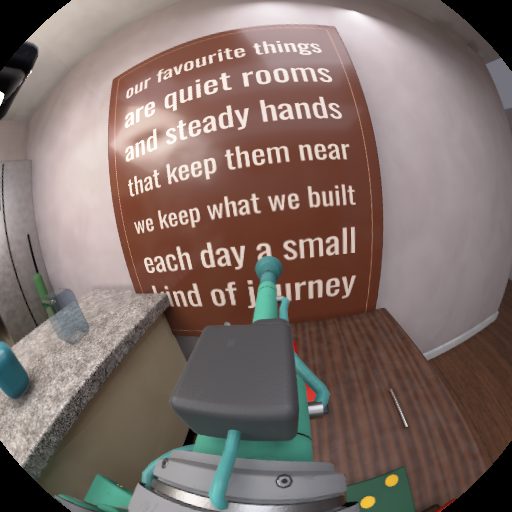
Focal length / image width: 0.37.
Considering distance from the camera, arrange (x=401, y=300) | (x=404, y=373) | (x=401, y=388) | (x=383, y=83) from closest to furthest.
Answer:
(x=401, y=388), (x=404, y=373), (x=383, y=83), (x=401, y=300)

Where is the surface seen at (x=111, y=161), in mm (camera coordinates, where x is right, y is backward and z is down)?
(-782, -730, -512)

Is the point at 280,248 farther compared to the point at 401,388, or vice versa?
the point at 280,248

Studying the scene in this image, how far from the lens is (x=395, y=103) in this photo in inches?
22.79

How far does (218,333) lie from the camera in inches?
2.32

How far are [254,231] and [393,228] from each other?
0.71 m

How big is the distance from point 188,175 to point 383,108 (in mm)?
1036

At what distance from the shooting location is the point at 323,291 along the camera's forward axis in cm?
84.2

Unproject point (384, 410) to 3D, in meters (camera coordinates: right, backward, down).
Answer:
(0.397, -0.351, 0.478)

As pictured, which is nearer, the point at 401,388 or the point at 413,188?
the point at 401,388

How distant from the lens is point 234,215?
2.541ft

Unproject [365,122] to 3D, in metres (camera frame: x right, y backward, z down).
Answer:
(0.482, -0.593, -0.588)

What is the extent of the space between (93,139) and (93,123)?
0.444 feet

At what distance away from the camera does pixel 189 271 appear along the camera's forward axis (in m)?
0.87

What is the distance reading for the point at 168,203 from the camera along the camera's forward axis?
78.0cm

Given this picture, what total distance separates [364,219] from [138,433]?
1.42 m

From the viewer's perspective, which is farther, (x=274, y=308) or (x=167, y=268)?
(x=167, y=268)

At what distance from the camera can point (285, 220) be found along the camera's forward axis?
30.03 inches

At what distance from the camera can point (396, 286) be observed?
88.0cm

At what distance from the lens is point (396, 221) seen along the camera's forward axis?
77.8 centimetres

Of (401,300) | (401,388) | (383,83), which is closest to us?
(401,388)

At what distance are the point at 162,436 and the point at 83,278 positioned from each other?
4.196ft

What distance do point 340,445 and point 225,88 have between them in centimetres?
134.4
